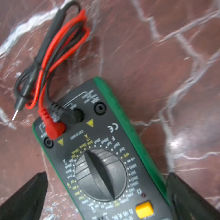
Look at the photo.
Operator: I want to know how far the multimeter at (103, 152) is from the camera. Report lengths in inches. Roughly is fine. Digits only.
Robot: 4
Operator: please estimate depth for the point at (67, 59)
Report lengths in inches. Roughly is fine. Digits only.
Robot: 5
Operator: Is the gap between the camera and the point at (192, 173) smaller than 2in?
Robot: no
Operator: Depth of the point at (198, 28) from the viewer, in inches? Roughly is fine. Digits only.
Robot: 4
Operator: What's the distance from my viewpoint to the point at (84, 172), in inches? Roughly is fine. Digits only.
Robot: 4
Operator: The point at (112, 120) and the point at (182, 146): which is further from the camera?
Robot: point at (182, 146)
